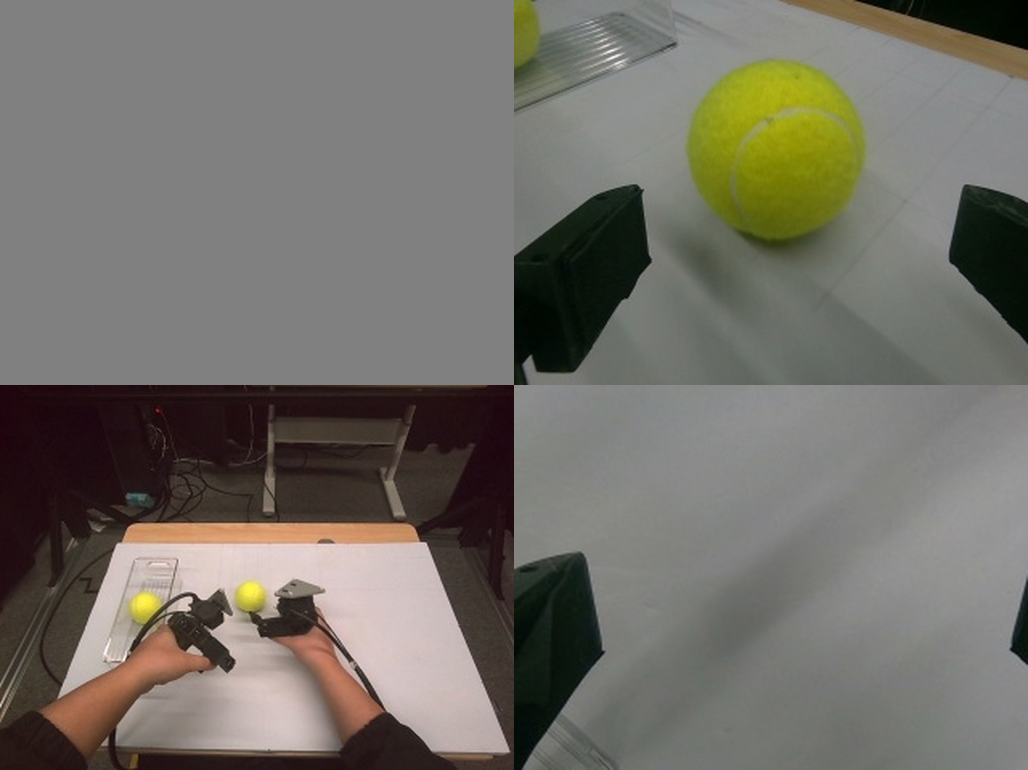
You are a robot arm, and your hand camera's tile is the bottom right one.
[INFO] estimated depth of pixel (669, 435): 0.148m
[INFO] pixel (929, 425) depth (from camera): 0.153m
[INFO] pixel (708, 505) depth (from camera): 0.152m
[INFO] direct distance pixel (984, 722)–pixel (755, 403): 0.156m
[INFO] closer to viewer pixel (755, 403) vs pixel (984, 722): pixel (755, 403)
